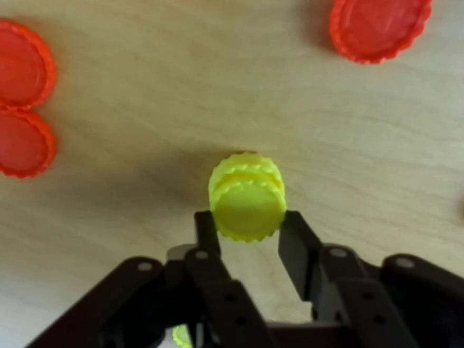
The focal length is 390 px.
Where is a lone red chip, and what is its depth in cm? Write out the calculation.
Position in the image: (380, 25)
Edges: (328, 29), (423, 29)
Apparent size = 423 - 328 = 95 px
Actual size ~ 3.1 cm
Depth = focal length * actual size / apparent size = 390 * 3.1 / 95 = 12.7 cm
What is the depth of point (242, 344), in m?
0.08
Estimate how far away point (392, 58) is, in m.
0.14
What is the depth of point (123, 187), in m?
0.18
